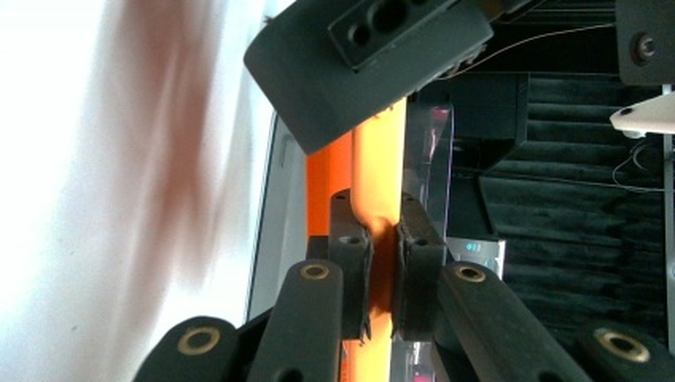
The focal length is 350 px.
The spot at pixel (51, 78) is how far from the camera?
7.4 centimetres

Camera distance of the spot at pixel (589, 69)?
117.9 centimetres

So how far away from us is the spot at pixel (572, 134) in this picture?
169.4 centimetres

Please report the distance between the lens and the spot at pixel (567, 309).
169.5 centimetres

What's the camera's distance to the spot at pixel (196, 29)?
12.2 centimetres

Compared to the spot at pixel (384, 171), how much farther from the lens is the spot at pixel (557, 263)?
162.2 centimetres

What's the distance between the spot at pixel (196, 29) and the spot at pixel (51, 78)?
5.9 centimetres

